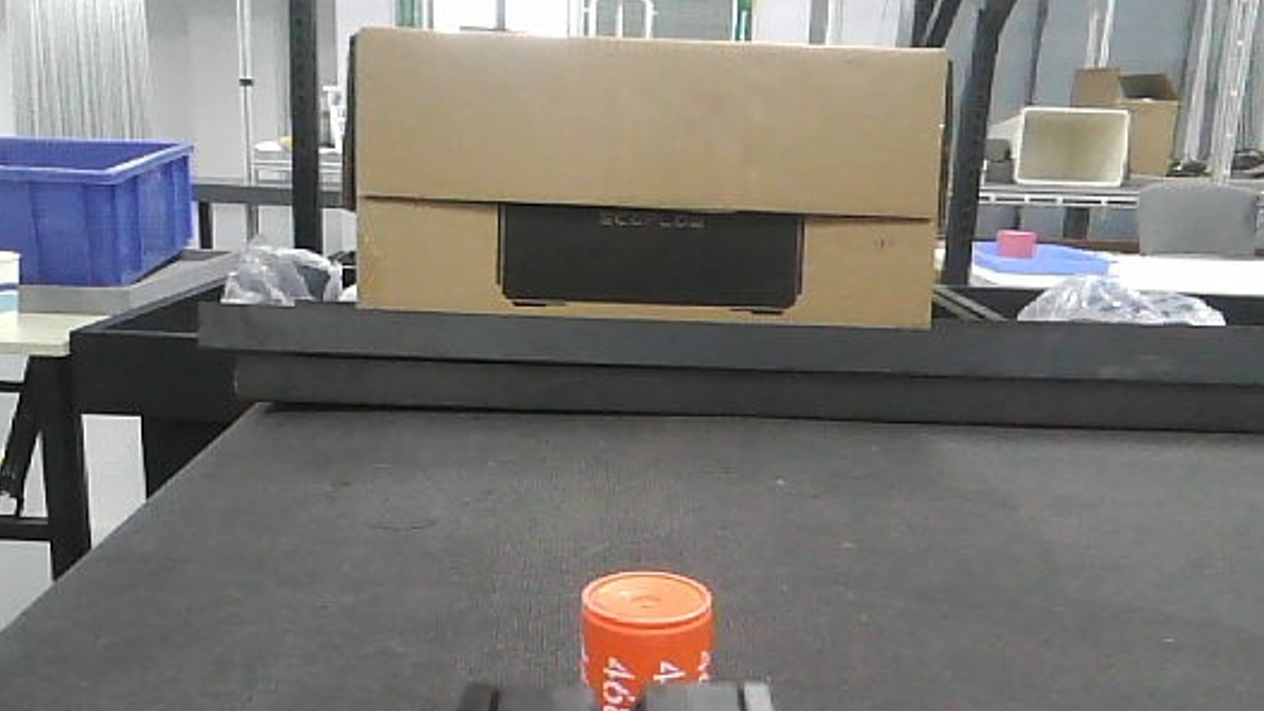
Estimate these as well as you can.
the tan cardboard box near (805, 142) long side - 45 centimetres
camera-to-tan cardboard box near (805, 142) distance - 90 centimetres
breadth of the tan cardboard box near (805, 142) - 20 centimetres
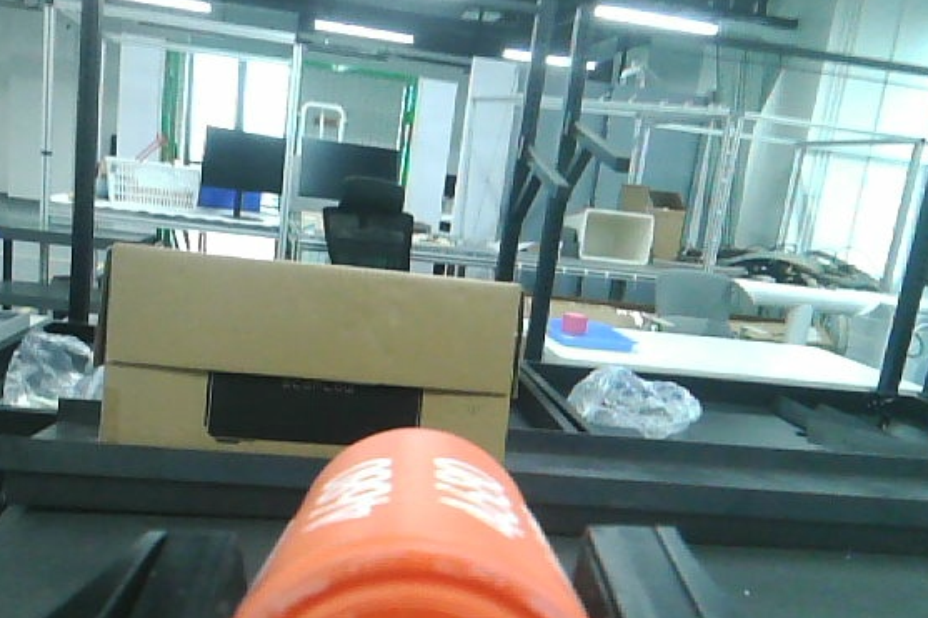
camera-to-tan cardboard box near (242, 355) distance - 90 centimetres
